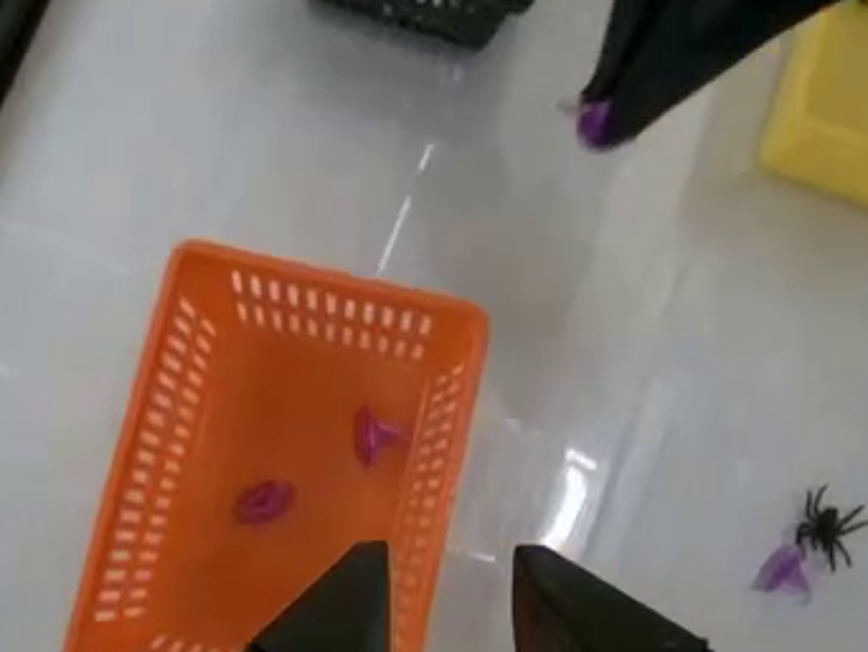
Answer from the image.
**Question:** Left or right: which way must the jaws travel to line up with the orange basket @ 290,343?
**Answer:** Left, no doubt.

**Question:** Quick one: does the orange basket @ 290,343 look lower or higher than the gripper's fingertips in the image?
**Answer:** In the image, the orange basket @ 290,343 appears higher than the gripper's fingertips.

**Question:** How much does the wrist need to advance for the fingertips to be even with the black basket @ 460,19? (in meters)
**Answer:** Around 0.268 m to go.

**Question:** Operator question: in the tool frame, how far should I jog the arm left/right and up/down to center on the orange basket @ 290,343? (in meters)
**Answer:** Move the gripper 0.047 m to the left and 0.023 m down.

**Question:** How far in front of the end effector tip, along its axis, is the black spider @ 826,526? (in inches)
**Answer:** About 8.1 in.

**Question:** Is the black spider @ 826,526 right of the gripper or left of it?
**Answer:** My answer: right.

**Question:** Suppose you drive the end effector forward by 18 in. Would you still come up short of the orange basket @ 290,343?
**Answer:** no

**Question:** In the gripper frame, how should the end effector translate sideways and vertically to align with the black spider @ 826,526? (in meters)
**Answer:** The in-plane displacement from the gripper axis to the black spider @ 826,526 amounts to 0.172 m to the right and 0.093 m down.

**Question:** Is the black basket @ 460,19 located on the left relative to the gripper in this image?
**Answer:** no

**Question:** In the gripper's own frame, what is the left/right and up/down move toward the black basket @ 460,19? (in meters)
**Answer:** Aligning the claw with the black basket @ 460,19 in the gripper's own frame takes 0.021 m to the right and 0.101 m up.

